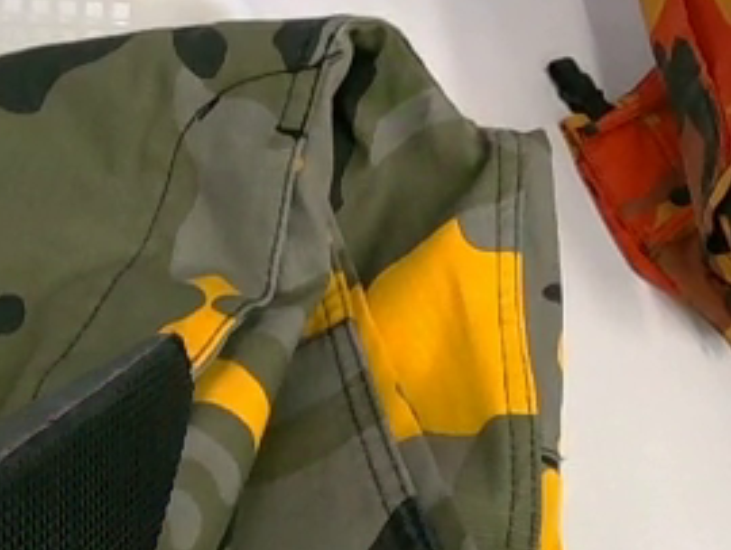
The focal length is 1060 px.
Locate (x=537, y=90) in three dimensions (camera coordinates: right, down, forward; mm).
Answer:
(101, -108, 607)

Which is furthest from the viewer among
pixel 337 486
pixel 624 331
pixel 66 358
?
pixel 624 331

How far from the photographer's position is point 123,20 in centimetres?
45.1

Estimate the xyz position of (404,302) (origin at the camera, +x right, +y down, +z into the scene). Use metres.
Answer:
(0.013, 0.008, 0.333)

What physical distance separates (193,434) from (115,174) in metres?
0.102

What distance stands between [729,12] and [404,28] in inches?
7.66

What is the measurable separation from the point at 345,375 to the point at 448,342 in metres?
0.033

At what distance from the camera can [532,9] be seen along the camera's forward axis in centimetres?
64.2

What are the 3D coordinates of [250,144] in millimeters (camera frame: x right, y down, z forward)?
(-34, -40, 330)

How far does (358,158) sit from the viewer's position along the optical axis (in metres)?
0.358

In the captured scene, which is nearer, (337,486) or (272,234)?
(337,486)

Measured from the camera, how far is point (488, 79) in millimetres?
602

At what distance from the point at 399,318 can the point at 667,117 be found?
31.2cm

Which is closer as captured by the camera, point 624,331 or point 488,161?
point 488,161

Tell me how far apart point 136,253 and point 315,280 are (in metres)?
0.056

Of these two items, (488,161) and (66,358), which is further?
(488,161)

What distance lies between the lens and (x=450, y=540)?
10.30 inches

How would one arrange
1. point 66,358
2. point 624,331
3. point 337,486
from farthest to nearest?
point 624,331 → point 66,358 → point 337,486

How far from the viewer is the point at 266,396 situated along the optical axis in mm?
302

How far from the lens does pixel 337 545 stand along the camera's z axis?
0.897ft

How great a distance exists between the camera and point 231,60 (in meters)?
0.335

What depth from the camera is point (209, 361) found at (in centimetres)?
29.9

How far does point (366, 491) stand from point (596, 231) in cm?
31.9
